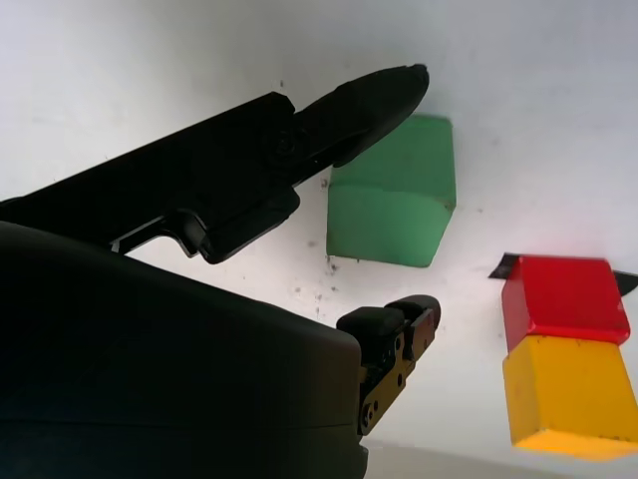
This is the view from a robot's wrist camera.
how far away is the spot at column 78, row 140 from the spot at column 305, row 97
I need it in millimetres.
138 millimetres.

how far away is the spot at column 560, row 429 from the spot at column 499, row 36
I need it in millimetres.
173 millimetres.

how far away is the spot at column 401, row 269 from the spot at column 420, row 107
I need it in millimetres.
125 millimetres.

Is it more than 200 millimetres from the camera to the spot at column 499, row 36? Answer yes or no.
No.

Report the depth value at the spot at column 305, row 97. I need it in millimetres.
174 millimetres.

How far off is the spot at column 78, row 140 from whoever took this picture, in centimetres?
21.8 centimetres.

